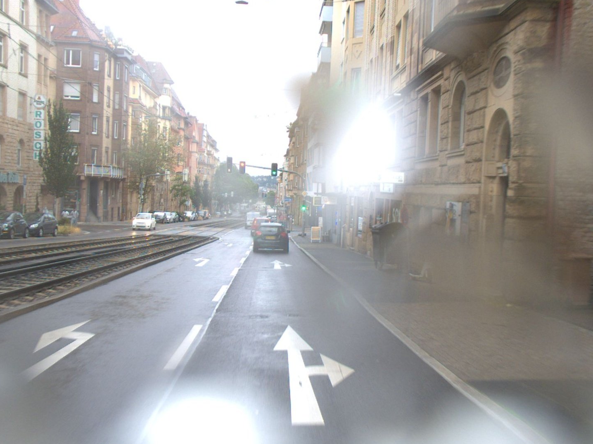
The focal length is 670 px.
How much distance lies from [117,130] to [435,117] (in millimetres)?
62802

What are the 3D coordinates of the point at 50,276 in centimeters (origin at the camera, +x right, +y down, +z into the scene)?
(-621, 130, 1674)

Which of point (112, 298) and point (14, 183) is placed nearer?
point (112, 298)

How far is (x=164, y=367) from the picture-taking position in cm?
682

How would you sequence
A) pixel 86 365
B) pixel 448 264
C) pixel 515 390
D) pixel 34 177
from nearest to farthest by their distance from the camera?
pixel 515 390
pixel 86 365
pixel 448 264
pixel 34 177

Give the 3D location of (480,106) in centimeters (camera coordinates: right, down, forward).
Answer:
(403, -241, 1462)

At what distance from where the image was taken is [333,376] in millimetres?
6684

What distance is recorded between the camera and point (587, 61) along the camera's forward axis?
39.6ft

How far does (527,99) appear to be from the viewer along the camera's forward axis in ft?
39.4

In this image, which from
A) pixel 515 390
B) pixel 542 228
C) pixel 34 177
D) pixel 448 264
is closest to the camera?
pixel 515 390

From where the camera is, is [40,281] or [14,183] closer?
[40,281]

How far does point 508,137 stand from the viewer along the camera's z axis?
13.9 metres

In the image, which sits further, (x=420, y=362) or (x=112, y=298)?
(x=112, y=298)

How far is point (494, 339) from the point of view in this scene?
339 inches

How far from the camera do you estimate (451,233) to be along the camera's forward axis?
50.9ft

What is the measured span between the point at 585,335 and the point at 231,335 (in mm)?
4632

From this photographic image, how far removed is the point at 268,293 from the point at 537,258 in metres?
5.23

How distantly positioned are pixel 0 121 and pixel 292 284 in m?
35.9

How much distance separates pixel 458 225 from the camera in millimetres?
14662

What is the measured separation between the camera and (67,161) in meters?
47.0

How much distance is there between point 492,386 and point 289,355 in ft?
7.87

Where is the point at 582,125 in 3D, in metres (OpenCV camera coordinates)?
(5.15, -1.67, 12.08)

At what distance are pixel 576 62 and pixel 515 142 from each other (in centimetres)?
169
